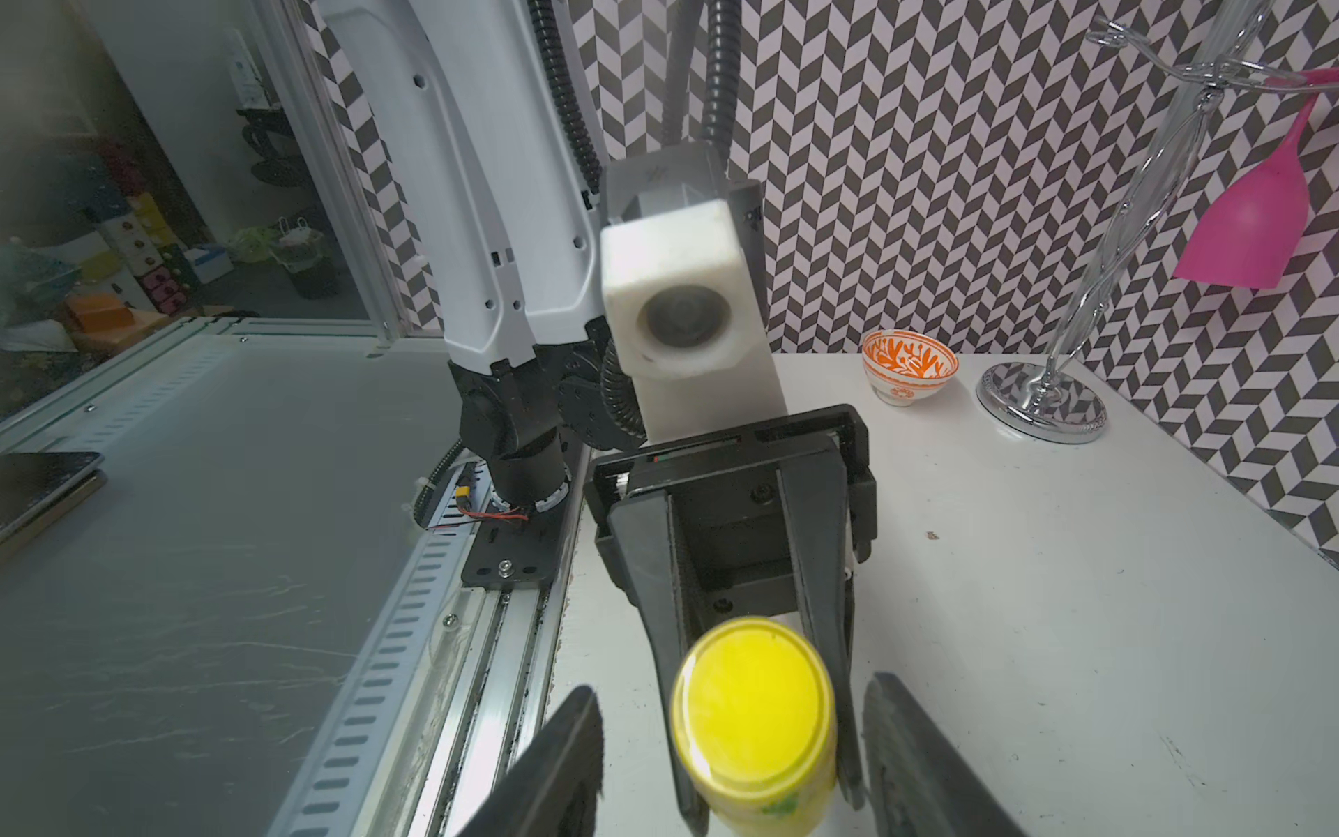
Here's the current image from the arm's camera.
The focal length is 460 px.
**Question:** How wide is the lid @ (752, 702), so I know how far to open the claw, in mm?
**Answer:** 31

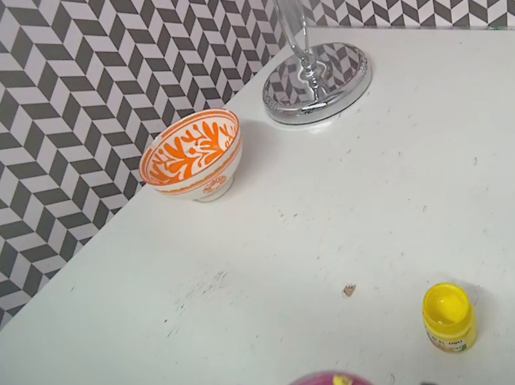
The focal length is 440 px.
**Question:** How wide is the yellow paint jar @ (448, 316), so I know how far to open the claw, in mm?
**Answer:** 31

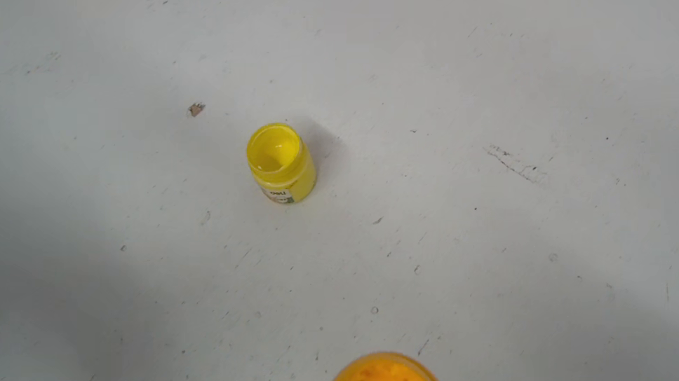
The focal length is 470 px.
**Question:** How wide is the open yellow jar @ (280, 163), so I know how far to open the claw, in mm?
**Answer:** 32

